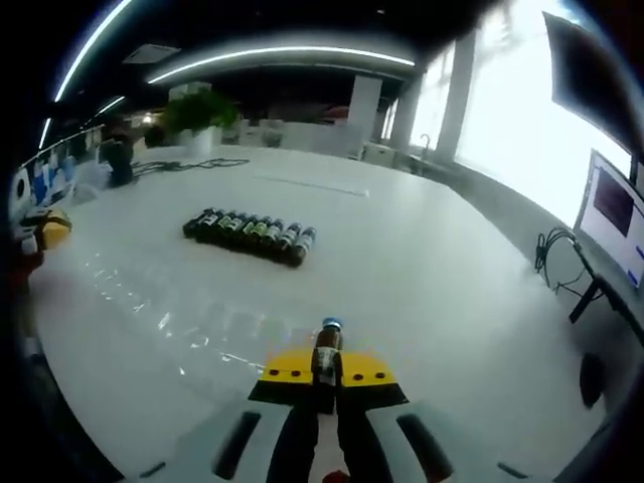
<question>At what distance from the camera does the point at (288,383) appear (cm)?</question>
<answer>7.0 centimetres</answer>
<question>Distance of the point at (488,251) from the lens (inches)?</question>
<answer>14.1 inches</answer>
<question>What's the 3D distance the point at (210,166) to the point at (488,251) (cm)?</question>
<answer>79.6 centimetres</answer>
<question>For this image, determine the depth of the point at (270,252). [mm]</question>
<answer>244 millimetres</answer>
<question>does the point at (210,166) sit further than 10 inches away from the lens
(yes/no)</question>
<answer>yes</answer>
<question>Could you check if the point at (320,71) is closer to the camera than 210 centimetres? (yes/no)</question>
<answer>no</answer>
